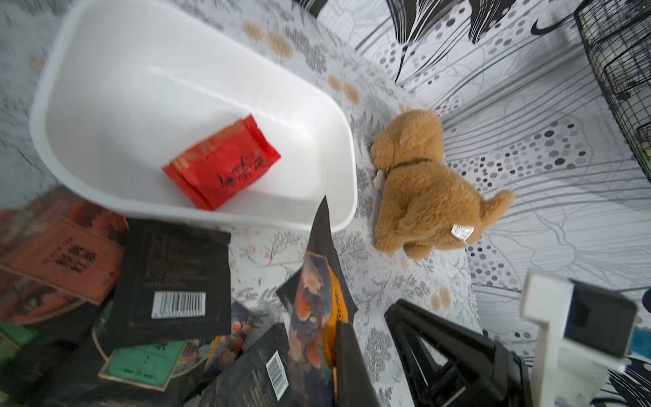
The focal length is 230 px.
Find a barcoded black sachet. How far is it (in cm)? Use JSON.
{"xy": [173, 291], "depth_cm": 17.4}
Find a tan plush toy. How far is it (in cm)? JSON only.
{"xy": [430, 201], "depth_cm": 31.5}
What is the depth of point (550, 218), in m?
0.520
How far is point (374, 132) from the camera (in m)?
0.454
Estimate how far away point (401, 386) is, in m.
0.326
